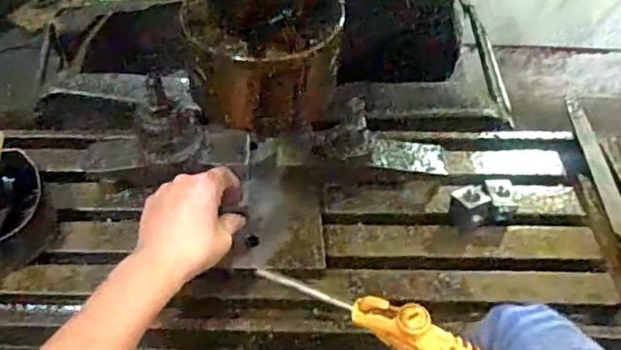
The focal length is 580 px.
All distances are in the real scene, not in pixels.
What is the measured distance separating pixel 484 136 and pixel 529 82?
1479 mm

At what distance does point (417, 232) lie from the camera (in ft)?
1.876

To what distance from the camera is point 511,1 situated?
178.2 cm

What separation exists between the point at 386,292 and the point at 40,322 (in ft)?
1.031

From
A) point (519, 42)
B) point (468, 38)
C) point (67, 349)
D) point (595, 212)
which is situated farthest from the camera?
point (519, 42)

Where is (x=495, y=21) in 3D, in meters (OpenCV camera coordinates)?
(0.539, -0.457, 1.822)

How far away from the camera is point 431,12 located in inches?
30.69

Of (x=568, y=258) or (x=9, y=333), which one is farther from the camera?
(x=568, y=258)

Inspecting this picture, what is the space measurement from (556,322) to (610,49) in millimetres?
1801

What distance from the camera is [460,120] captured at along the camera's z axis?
66.9cm

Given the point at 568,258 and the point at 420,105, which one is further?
the point at 420,105

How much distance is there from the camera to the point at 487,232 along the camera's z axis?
57.5cm

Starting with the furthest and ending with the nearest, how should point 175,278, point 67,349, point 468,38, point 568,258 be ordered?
point 468,38, point 568,258, point 175,278, point 67,349

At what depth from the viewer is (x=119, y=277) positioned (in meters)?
0.395

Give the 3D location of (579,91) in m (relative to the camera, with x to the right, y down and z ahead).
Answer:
(0.869, -0.274, 2.045)

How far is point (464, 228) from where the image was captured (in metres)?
0.575

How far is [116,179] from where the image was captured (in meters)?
0.572

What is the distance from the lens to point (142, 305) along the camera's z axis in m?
0.391

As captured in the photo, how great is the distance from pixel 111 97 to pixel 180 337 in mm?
286

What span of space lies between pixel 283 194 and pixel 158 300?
0.609 feet

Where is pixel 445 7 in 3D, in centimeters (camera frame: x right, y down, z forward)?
(16.8, -21.4, 77.5)

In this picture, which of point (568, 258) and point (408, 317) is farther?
point (568, 258)

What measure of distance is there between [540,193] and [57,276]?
1.586 ft
